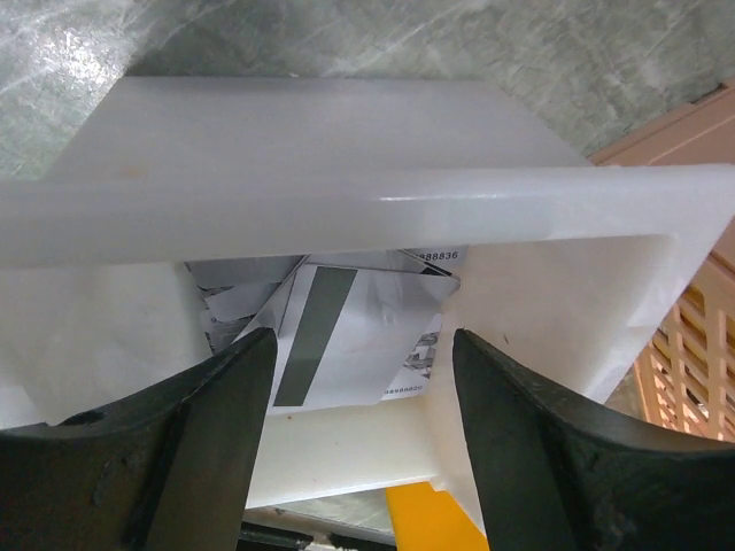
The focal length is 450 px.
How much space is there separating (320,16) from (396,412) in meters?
0.154

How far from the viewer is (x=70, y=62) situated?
11.0 cm

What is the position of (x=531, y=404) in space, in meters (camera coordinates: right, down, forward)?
(0.031, 0.023, 0.083)

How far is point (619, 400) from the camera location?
26.7 cm

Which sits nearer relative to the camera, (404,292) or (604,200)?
(604,200)

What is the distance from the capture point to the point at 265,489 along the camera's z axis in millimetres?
177

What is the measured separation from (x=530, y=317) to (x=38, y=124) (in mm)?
143

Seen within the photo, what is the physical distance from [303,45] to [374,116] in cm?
3.2

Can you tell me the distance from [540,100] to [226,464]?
135 millimetres

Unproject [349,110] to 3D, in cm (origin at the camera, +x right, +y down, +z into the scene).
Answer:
(-0.4, -4.0, 10.7)

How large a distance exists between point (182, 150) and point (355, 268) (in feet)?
0.231

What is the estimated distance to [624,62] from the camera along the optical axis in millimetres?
135

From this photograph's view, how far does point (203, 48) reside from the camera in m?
0.113

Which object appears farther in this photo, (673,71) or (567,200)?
(673,71)

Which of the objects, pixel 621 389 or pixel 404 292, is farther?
pixel 621 389

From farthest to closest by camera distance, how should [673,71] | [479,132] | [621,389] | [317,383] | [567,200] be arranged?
[621,389] → [317,383] → [673,71] → [479,132] → [567,200]

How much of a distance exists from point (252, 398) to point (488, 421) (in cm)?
6.2

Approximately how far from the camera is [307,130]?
9.6 centimetres

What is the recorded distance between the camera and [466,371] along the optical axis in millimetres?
125

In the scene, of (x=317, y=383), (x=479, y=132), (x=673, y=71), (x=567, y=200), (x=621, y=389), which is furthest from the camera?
(x=621, y=389)

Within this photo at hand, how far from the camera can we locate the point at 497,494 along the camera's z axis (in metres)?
0.099

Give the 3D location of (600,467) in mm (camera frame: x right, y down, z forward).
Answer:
(30, 25, 58)

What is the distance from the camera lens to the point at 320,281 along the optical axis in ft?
0.477
